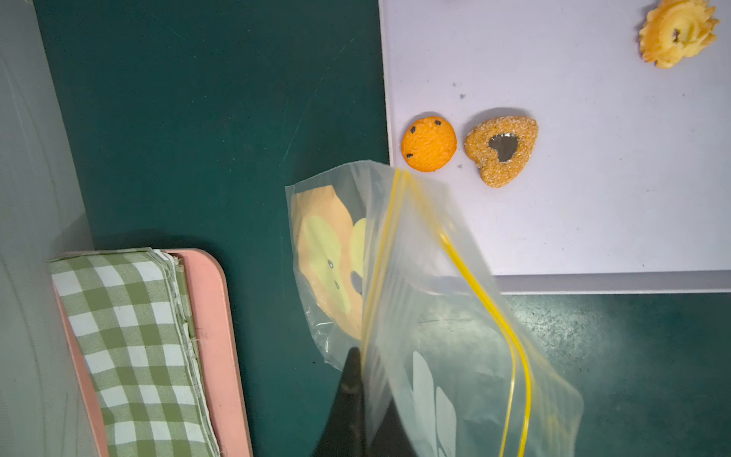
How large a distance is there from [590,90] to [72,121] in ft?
1.563

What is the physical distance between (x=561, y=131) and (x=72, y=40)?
452 mm

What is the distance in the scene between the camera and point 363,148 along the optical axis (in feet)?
0.726

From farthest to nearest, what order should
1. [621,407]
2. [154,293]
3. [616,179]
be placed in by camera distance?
1. [154,293]
2. [621,407]
3. [616,179]

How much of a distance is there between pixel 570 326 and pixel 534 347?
34 millimetres

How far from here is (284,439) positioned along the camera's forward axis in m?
0.290

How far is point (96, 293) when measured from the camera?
281 millimetres

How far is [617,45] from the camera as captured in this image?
0.586 ft

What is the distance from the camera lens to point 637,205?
19.2 cm

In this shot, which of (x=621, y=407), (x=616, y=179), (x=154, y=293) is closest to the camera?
(x=616, y=179)

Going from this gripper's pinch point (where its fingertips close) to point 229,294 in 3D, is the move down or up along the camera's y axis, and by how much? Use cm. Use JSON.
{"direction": "down", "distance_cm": 2.2}

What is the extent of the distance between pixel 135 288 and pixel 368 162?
0.922 ft

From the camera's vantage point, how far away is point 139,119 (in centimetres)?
25.4

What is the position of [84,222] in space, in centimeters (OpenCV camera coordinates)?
(-31.2, 0.2, 28.9)

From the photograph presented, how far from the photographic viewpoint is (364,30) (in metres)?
0.206

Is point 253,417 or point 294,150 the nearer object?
point 294,150

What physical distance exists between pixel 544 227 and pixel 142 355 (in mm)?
430

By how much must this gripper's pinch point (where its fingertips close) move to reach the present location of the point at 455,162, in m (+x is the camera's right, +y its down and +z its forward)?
(0.076, -0.095, 0.114)

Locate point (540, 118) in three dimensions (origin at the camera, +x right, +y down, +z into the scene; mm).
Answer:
(136, -72, 194)

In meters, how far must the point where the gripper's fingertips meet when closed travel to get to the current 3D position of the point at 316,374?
0.206

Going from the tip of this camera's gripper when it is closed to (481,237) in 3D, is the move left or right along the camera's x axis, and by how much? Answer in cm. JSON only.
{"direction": "right", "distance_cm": 10.1}

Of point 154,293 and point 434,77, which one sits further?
point 154,293

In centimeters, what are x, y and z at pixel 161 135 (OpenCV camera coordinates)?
(-19.8, -7.8, 25.3)

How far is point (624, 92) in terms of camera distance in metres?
0.182

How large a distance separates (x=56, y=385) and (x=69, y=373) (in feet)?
0.051

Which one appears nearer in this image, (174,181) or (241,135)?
(241,135)

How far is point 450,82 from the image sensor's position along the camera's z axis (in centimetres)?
20.0
